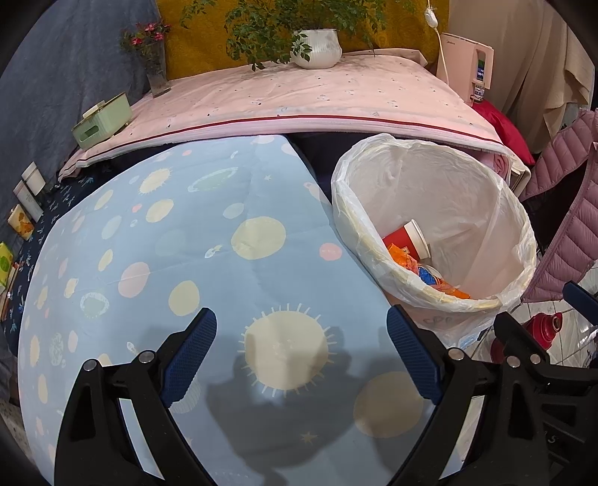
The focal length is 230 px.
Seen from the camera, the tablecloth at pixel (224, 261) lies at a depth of 0.203 meters.
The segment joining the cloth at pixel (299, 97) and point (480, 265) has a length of 0.408 meters.
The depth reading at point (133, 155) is 0.422 meters.
